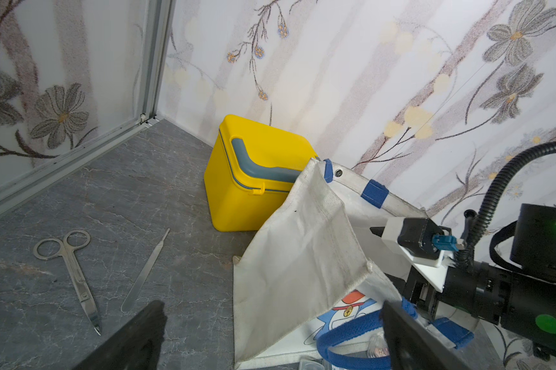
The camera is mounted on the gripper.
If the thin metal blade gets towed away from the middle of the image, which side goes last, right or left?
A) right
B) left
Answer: A)
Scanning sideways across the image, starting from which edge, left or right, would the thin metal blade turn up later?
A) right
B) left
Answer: A)
